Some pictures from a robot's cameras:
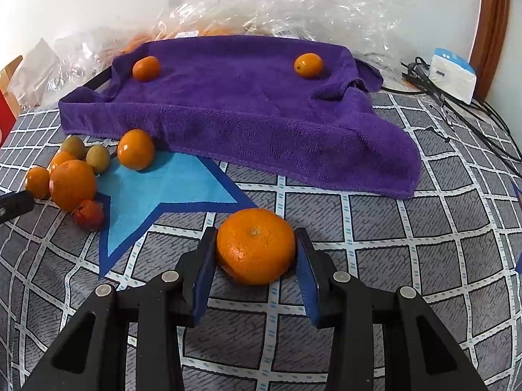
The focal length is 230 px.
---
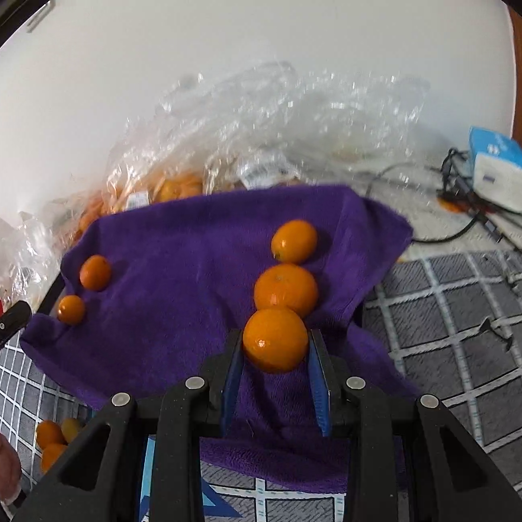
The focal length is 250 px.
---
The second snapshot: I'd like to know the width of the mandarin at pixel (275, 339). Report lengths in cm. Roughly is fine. About 3 centimeters.
